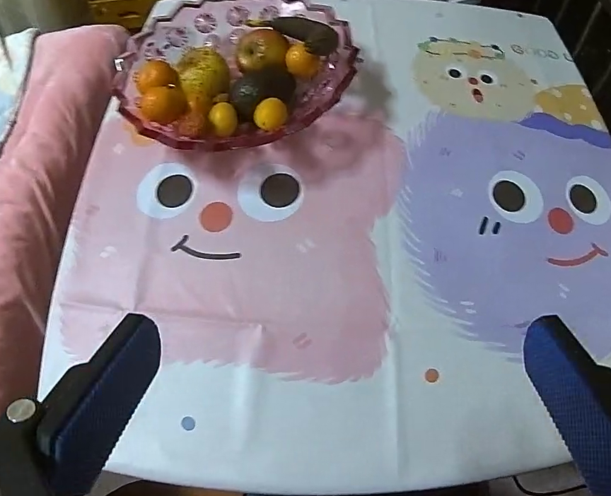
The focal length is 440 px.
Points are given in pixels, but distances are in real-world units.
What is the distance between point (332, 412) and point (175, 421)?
135 millimetres

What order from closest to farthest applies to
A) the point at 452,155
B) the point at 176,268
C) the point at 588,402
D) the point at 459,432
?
the point at 588,402
the point at 459,432
the point at 176,268
the point at 452,155

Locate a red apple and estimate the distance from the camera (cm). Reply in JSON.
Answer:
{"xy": [262, 49], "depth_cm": 45.5}

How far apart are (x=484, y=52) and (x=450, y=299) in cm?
37.8

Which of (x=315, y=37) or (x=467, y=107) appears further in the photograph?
(x=467, y=107)

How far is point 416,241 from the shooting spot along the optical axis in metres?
0.42

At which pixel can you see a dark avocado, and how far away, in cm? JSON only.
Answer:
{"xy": [262, 90], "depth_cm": 43.7}

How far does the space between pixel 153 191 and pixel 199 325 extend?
0.16m

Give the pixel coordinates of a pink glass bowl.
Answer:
(199,28)

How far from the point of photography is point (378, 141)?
1.536ft

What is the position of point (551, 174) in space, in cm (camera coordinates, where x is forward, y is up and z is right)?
(44.7, 8.0, 28.7)

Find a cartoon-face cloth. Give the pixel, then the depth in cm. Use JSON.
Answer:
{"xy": [340, 254], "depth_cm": 41.2}

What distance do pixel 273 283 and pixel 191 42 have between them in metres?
0.33

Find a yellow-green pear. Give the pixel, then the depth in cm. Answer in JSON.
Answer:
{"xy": [204, 71], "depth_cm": 44.3}

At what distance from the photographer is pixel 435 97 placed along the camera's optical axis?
1.636ft

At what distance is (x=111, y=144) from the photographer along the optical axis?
0.47m

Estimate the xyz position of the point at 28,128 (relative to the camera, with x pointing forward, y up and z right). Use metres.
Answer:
(0.663, 0.202, -0.515)

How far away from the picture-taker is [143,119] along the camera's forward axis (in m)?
0.42

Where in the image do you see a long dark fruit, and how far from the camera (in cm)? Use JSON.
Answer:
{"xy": [306, 35], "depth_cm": 44.8}

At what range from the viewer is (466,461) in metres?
0.33

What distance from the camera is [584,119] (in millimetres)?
485

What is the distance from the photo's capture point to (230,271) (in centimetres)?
40.7

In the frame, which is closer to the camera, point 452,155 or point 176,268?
point 176,268
